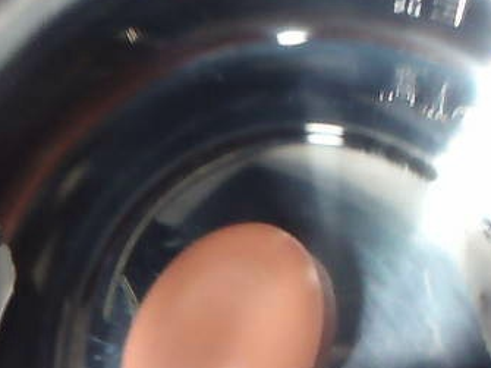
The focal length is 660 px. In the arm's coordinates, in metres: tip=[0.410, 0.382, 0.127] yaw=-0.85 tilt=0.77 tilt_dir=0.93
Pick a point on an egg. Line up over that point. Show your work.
Egg: at (224, 342)
Spot straight below the gripper: (253, 258)
Gap right in the picture: about -0.006 m
Gap up in the picture: about -0.017 m
Picture right, in the arm's axes = (cos(yaw), sin(yaw)) = (cos(-0.85), sin(-0.85)) = (0.660, -0.751)
Picture up, in the arm's axes = (-sin(yaw), cos(yaw)) = (0.751, 0.660)
Move = gap right * picture right + gap up * picture up = -0.006 * (0.660, -0.751) + (-0.017) * (0.751, 0.660) = (-0.017, -0.007) m
Target = tip + move = (0.410, 0.382) + (-0.017, -0.007) = (0.393, 0.375) m
Distance to move = sqrt((-0.017)^2 + (-0.007)^2) = 0.018 m
Lined up before the move (within 0.02 m)? 0.018 < 0.02, so yes
